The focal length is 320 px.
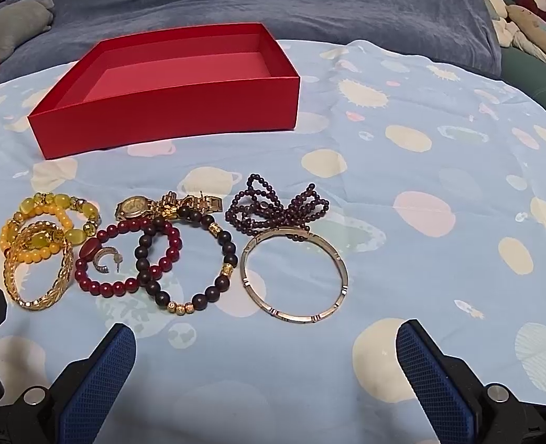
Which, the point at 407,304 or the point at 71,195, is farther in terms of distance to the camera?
the point at 71,195

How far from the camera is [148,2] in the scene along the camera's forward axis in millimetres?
995

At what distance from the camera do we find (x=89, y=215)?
200 millimetres

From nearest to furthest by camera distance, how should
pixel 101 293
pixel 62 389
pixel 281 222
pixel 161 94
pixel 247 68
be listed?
1. pixel 62 389
2. pixel 101 293
3. pixel 281 222
4. pixel 161 94
5. pixel 247 68

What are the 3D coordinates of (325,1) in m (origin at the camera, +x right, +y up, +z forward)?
(0.199, 0.827, 1.002)

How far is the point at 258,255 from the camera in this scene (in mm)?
185

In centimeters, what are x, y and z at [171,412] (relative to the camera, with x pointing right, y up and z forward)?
(-4.5, -8.3, 12.1)

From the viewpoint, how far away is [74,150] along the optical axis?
0.248 m

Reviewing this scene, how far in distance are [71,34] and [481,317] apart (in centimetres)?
124.9

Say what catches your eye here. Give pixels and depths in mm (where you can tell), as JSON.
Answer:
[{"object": "blue spotted cloth", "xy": [447, 220], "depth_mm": 210}, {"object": "small hoop earring", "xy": [106, 260]}]

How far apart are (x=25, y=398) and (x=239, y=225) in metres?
0.152

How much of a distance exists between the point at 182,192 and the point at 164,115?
0.076 meters

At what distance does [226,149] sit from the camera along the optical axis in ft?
0.835

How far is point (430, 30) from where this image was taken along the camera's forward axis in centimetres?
89.8

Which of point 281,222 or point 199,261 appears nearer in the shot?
point 199,261

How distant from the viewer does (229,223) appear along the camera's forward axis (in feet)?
0.659

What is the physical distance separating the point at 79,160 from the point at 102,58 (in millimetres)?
241

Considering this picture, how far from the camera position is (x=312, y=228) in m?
0.200
